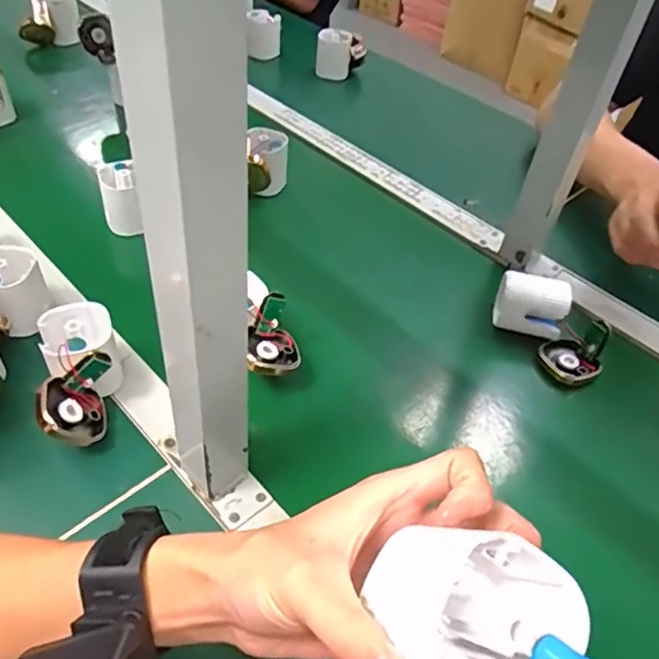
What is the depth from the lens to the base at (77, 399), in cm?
45.0
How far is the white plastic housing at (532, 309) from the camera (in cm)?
59.4
